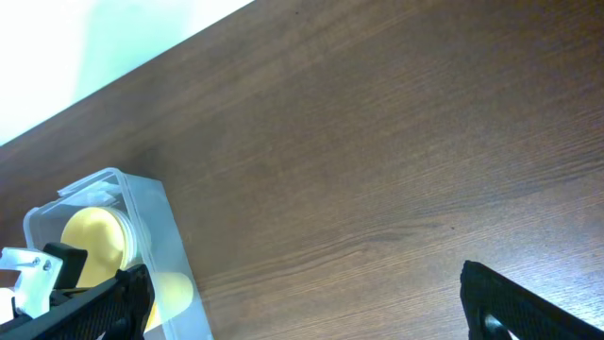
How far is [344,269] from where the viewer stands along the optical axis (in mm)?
410

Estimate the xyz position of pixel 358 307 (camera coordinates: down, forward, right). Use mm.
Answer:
(182, 401, 77)

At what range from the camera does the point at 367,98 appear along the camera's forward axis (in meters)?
0.42

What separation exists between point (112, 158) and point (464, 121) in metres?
0.56

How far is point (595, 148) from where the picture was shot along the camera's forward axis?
0.35 meters

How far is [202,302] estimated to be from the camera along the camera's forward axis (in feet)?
1.51

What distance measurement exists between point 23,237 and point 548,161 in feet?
2.81

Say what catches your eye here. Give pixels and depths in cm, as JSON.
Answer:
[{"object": "container", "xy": [150, 227], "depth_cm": 42.1}, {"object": "yellow bowl", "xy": [90, 240], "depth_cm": 45.3}]

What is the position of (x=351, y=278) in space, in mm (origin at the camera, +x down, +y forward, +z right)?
(145, 407, 70)

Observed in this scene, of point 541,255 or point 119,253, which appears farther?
point 119,253

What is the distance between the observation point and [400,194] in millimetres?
401

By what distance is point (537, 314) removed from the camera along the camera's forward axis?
0.07 m

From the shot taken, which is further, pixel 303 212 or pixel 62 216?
pixel 62 216

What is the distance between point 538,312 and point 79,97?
2.298 feet

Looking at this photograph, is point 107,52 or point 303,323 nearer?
point 303,323

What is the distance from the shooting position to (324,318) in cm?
41.1

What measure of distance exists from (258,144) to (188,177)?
0.422ft

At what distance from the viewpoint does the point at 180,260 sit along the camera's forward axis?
1.499 ft
